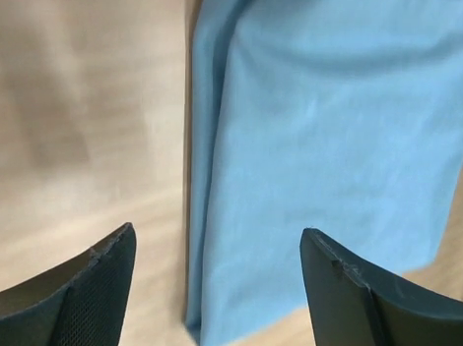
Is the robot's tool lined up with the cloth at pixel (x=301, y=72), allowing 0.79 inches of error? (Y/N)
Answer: N
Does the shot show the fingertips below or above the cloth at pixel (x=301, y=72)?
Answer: The fingertips appear below the cloth at pixel (x=301, y=72) in the shot.
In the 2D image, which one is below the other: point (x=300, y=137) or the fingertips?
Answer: The fingertips appear below point (x=300, y=137) in the 2D image.
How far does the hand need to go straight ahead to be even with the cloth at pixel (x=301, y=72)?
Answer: About 8.3 centimetres along the axis.
